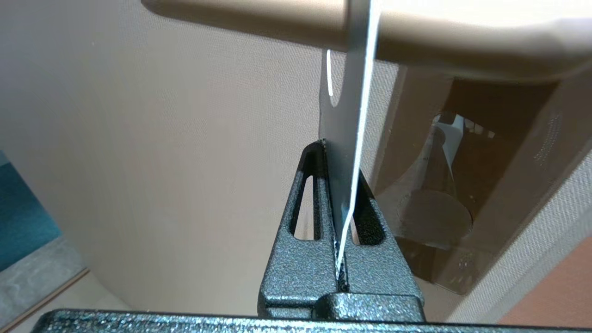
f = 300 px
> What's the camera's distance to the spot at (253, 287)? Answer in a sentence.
The camera sees the spot at (253, 287) at a depth of 373 mm.
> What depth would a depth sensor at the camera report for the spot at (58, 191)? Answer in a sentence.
From the lens, the spot at (58, 191) is about 621 mm away.
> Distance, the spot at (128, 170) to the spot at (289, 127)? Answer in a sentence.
A straight line from the spot at (128, 170) to the spot at (289, 127) would be 273 mm long.
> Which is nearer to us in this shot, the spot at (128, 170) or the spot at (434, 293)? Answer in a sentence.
Of the spot at (128, 170) and the spot at (434, 293), the lower depth value goes to the spot at (434, 293).
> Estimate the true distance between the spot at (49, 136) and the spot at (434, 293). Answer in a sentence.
The vector from the spot at (49, 136) to the spot at (434, 293) has a length of 562 mm.
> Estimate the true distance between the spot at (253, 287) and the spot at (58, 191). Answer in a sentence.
distance from the spot at (253, 287) to the spot at (58, 191) is roughly 521 mm
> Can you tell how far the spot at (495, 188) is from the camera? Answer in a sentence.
The range from the camera to the spot at (495, 188) is 135 mm.
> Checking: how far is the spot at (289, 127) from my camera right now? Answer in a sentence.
As far as I can tell, the spot at (289, 127) is 201 mm from the camera.
